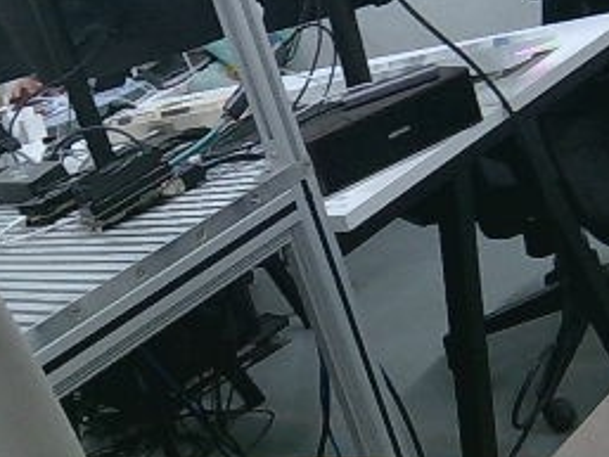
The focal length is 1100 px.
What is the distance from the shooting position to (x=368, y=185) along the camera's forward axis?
1.196 metres

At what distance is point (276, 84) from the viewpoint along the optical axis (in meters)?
1.029

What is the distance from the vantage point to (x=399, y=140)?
124.7 centimetres

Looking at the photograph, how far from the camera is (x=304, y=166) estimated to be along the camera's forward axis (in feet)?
3.502

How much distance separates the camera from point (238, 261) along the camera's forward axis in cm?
104.2

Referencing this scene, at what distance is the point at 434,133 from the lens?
1.277 meters
